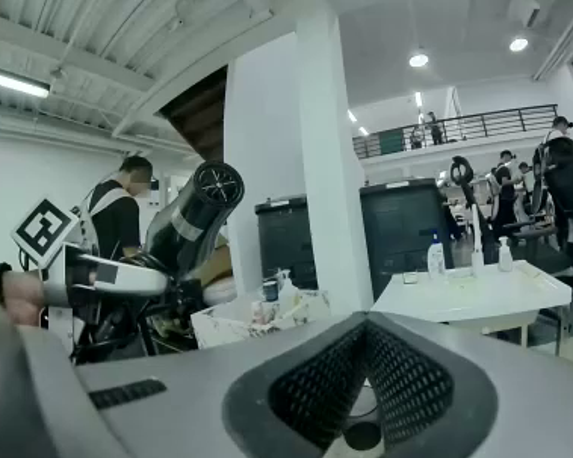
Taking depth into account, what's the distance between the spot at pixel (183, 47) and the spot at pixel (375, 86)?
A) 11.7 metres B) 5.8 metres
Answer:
B) 5.8 metres
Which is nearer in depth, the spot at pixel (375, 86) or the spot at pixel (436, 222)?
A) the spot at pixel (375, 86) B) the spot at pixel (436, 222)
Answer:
B) the spot at pixel (436, 222)
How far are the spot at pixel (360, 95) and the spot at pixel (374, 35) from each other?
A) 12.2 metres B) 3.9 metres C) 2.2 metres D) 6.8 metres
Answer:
C) 2.2 metres
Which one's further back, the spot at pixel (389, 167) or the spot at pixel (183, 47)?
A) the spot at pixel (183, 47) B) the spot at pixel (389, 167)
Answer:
B) the spot at pixel (389, 167)
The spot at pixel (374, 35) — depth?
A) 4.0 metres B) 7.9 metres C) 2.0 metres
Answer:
A) 4.0 metres
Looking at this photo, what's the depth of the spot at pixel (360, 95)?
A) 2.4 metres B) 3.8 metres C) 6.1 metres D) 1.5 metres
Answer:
C) 6.1 metres
